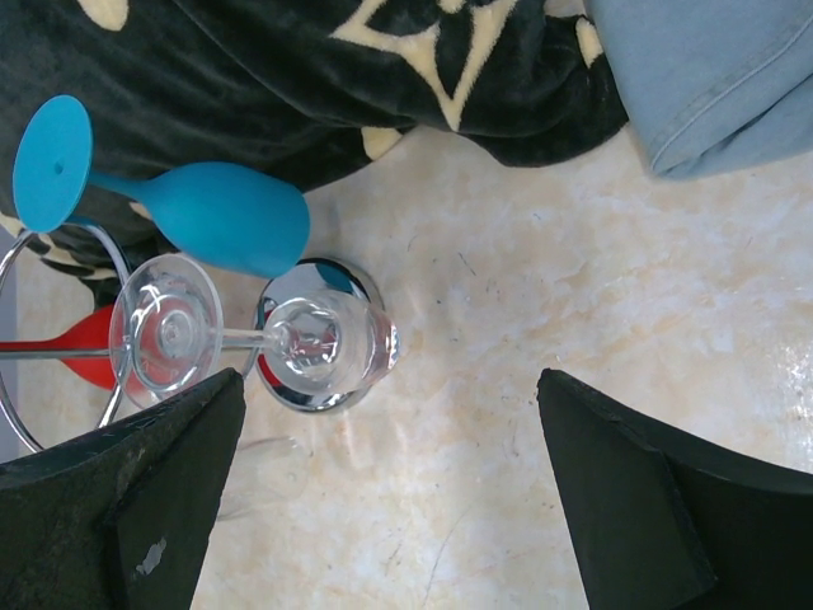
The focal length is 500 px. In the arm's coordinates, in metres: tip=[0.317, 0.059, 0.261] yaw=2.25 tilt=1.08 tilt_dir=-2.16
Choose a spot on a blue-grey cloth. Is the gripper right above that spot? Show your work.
Blue-grey cloth: pixel (713, 73)
Where the gripper would land: (562, 376)
Offset right in the picture ≈ 0.105 m
Offset up in the picture ≈ 0.180 m
Picture right, in the arm's axes = (cos(yaw), sin(yaw)) = (cos(2.25), sin(2.25)) = (-0.628, 0.778)
Picture up, in the arm's axes = (-sin(yaw), cos(yaw)) = (-0.778, -0.628)
Move = offset right · picture right + offset up · picture up = 0.105 · (-0.628, 0.778) + 0.180 · (-0.778, -0.628) = (-0.206, -0.031) m
Target = tip + move = (0.317, 0.059) + (-0.206, -0.031) = (0.111, 0.028) m
Distance to move = √((-0.206)² + (-0.031)²) = 0.208 m
Lined up (within 0.02 m)? 0.208 ≥ 0.02, so no
